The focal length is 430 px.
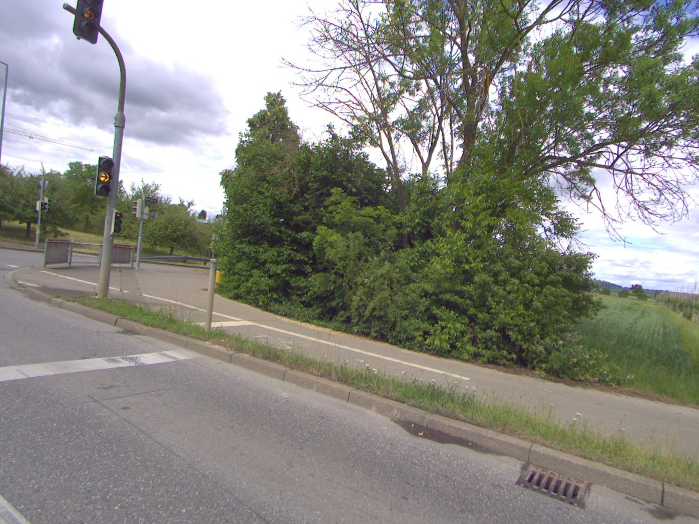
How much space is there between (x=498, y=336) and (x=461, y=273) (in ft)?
5.94

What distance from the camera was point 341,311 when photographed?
473 inches

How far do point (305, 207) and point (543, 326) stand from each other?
8162 mm

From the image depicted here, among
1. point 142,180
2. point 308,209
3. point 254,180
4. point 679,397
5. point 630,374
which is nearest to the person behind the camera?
point 679,397

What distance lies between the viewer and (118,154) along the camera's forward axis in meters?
9.96

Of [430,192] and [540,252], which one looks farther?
[430,192]

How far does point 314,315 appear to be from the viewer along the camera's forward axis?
12195 millimetres

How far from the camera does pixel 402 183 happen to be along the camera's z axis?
47.7ft

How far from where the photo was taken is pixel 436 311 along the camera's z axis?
10182 millimetres

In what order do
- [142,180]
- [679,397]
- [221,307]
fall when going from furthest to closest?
[142,180] > [221,307] > [679,397]

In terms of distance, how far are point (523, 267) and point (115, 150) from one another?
31.8ft

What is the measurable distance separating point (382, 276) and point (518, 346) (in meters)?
3.62

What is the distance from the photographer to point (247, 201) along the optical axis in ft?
48.2

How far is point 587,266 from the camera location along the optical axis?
9.76 meters

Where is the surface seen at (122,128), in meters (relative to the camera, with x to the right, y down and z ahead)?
(-5.08, -2.88, 10.01)

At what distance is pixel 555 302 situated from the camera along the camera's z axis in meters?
9.82

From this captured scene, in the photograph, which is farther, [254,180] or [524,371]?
[254,180]

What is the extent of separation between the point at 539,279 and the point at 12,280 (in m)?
13.8

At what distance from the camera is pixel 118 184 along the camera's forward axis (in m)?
10.1

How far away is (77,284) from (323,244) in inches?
301

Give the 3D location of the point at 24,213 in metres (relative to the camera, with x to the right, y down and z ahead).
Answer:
(-27.86, -4.00, 38.69)

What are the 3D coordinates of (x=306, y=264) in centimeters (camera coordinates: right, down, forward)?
(-134, 8, 1355)
